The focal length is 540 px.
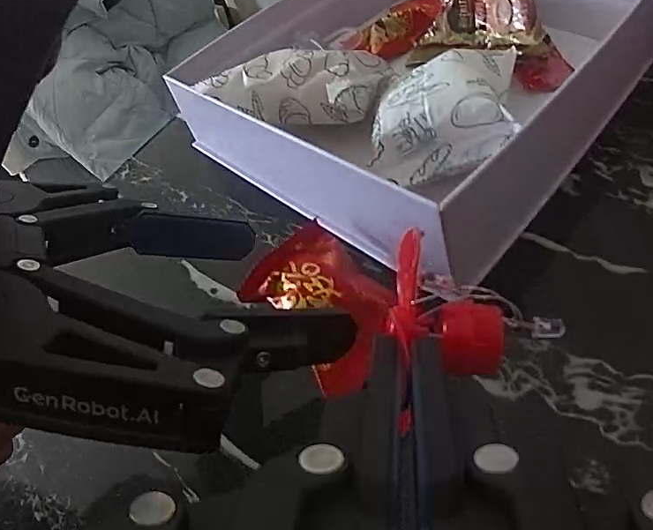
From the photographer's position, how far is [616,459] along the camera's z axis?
167 mm

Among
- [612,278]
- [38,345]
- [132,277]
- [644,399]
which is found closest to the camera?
[38,345]

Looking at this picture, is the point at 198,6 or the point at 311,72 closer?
the point at 311,72

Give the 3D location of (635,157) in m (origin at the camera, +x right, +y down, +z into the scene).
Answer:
(0.161, -0.054, 0.247)

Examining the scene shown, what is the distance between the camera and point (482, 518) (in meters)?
0.072

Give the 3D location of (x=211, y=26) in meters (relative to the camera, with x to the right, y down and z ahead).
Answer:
(-0.220, -0.424, 0.904)

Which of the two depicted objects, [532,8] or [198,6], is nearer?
[532,8]

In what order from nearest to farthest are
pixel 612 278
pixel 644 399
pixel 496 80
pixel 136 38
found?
pixel 644 399, pixel 612 278, pixel 496 80, pixel 136 38

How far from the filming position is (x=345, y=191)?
23.3 centimetres

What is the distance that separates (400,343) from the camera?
0.400 feet

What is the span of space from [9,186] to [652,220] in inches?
10.95

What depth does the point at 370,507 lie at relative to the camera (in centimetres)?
7.7

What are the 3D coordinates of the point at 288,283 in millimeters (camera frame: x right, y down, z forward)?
(-16, 8, 229)

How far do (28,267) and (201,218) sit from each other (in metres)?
0.099

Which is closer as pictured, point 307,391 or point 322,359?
point 322,359

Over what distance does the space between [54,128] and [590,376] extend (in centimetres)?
72.7

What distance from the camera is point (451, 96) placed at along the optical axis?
0.228m

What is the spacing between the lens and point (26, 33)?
3.88 inches

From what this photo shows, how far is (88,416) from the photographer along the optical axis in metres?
0.116

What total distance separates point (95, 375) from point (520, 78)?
0.287 m

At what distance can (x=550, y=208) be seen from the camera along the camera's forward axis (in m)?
0.245

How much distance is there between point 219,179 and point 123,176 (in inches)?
3.51

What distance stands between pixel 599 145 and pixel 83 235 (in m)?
0.252
